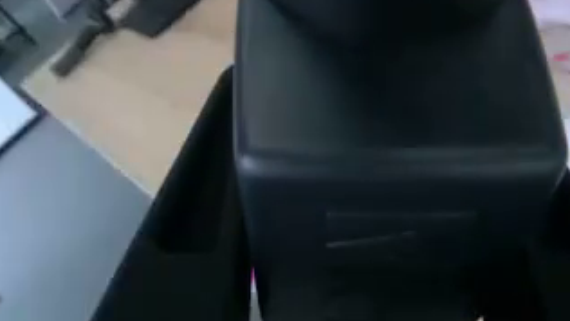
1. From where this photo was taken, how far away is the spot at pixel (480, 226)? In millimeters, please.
75 mm.
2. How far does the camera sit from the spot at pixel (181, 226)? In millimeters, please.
88 mm.
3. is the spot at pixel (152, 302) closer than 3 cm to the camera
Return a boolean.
False
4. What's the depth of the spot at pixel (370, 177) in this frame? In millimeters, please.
67 mm.
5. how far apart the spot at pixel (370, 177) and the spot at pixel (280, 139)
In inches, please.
0.4 in.
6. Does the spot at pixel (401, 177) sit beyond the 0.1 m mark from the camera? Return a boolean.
False
